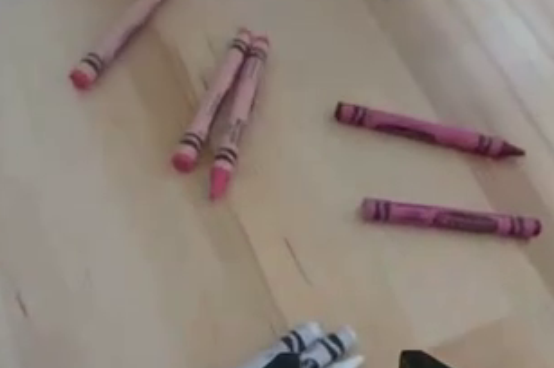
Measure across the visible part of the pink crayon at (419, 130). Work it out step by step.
True size ≈ 9.0 cm
Opposite edges: (336, 112), (523, 153)
Size in the image = √((523 - 336)² + (153 - 112)²) = 191 px
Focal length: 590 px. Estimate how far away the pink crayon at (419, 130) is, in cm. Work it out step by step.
Depth = focal length × true size / size in the image = 590 × 9.0 / 191 = 27.8 cm
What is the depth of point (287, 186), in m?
0.249
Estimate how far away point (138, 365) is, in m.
0.204
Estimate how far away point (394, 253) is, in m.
0.244
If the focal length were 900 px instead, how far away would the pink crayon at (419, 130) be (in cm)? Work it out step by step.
Depth = focal length × true size / size in the image = 900 × 9.0 / 191 = 42.4 cm
